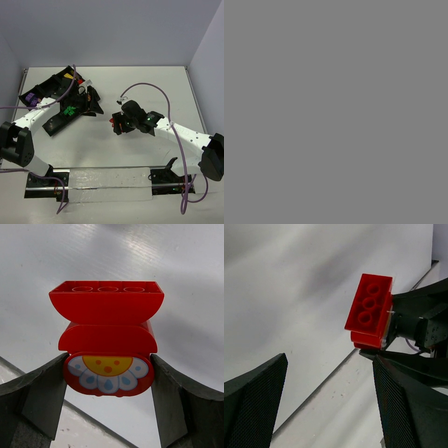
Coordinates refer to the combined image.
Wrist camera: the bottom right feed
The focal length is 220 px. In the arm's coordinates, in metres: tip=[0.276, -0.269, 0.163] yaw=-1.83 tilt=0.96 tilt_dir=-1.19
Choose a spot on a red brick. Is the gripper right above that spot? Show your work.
Red brick: at (370, 312)
Where the gripper would land: (231, 314)
Error right in the image ≈ 0.072 m
Error up in the image ≈ 0.015 m
Image right, in the arm's axes = (cos(yaw), sin(yaw)) = (cos(-1.83), sin(-1.83)) = (-0.256, -0.967)
Image up, in the arm's axes = (-sin(yaw), cos(yaw)) = (0.967, -0.256)
Move = error right × image right + error up × image up = 0.072 × (-0.256, -0.967) + 0.015 × (0.967, -0.256) = (-0.004, -0.073) m
Target = tip + move = (0.276, -0.269) + (-0.004, -0.073) = (0.272, -0.342) m
Length of the move = √((-0.004)² + (-0.073)²) = 0.073 m
Lined up (within 0.02 m)? 0.073 ≥ 0.02, so no
